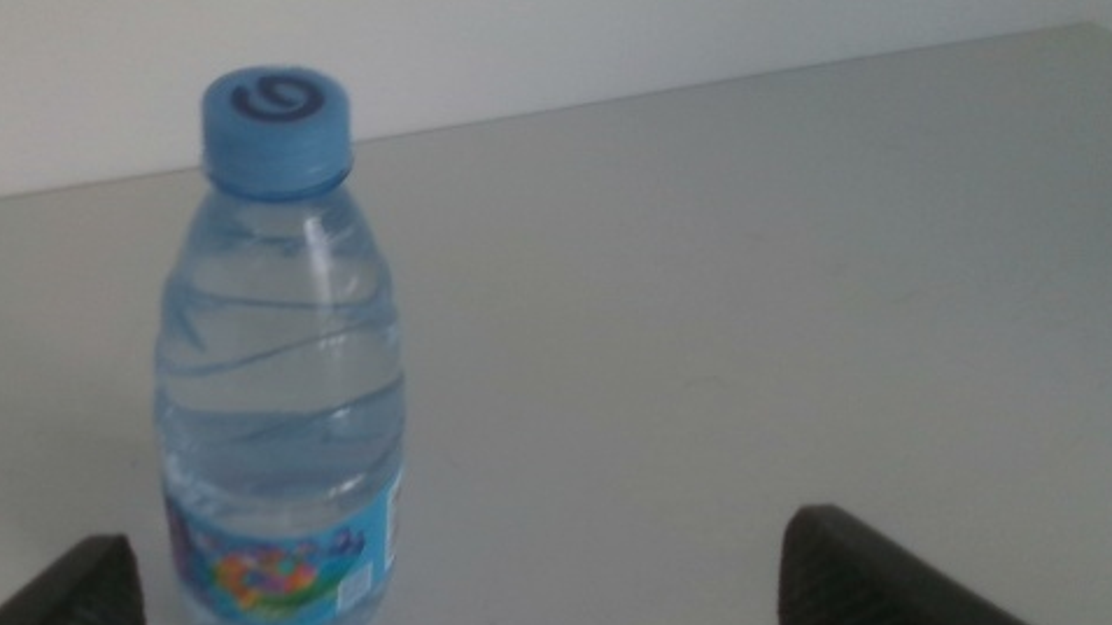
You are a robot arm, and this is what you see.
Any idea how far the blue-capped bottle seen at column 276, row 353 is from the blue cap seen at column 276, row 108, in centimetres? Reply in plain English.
Taking depth into account, the blue-capped bottle seen at column 276, row 353 and the blue cap seen at column 276, row 108 are 5.6 cm apart.
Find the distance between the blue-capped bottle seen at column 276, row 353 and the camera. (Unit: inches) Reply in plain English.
In this image, the depth of the blue-capped bottle seen at column 276, row 353 is roughly 9.5 in.
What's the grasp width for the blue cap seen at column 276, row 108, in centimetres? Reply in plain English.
The blue cap seen at column 276, row 108 is roughly 3.0 cm across.
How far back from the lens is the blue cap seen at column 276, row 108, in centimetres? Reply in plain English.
Seen from the camera, the blue cap seen at column 276, row 108 lies at a depth of 22.1 cm.
